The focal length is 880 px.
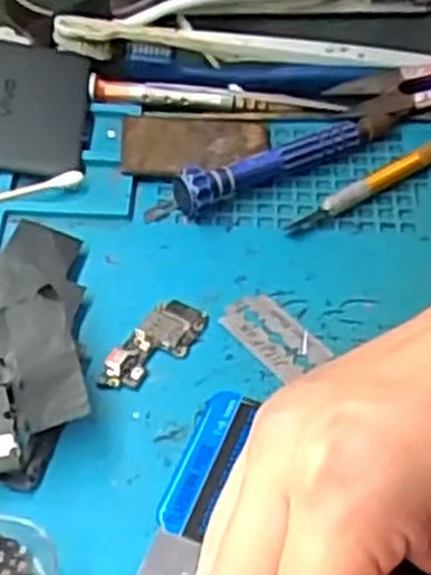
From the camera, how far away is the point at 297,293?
0.321 meters

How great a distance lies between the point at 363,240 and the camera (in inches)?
13.55

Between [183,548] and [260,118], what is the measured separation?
0.667ft

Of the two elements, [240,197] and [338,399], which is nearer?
[338,399]

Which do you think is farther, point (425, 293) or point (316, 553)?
point (425, 293)

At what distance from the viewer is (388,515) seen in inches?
7.15

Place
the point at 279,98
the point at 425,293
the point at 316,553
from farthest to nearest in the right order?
the point at 279,98, the point at 425,293, the point at 316,553

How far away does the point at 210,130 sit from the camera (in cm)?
37.7

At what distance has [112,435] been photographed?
277 mm

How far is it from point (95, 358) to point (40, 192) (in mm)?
84

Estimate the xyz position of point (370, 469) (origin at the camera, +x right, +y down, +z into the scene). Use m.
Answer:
(0.033, 0.039, 0.183)

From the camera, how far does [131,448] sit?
27.4 cm

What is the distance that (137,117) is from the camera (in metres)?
0.381

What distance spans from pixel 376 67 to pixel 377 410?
245 millimetres

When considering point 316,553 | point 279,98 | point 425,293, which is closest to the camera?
point 316,553

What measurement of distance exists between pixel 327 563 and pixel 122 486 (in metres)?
0.097

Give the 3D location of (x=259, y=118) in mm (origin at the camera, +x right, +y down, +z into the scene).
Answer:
(19, -70, 386)

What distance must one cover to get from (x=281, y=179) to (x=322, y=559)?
20.3 cm

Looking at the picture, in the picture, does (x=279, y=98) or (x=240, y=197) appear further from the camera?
(x=279, y=98)

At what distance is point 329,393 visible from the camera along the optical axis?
20.3cm

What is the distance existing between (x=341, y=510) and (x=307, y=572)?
0.016 m

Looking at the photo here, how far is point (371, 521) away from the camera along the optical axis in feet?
0.593

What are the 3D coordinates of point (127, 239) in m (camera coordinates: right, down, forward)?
(-0.033, -0.018, 0.337)
